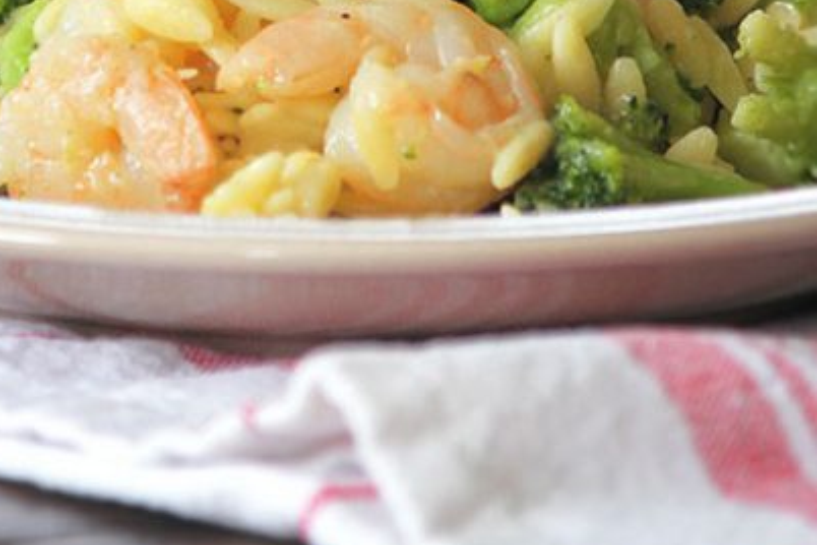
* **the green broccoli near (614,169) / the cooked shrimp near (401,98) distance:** 4 cm.
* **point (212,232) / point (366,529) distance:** 5 cm.
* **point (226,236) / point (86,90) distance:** 5 cm.
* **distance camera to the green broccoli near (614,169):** 72 cm.
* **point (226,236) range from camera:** 69 cm.
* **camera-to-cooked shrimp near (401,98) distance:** 72 cm.
